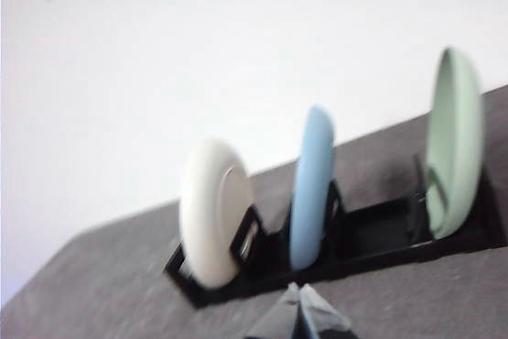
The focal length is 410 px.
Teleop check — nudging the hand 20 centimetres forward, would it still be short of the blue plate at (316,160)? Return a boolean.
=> true
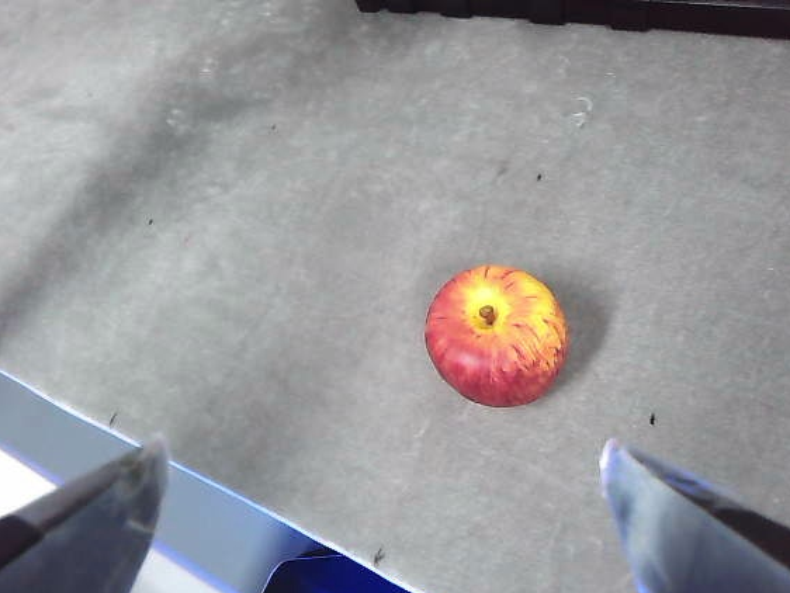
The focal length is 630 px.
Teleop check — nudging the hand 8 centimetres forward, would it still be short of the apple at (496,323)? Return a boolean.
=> true
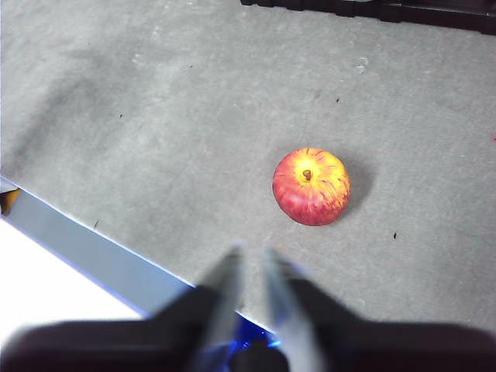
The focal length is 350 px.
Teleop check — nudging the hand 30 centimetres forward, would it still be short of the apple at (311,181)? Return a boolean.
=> false
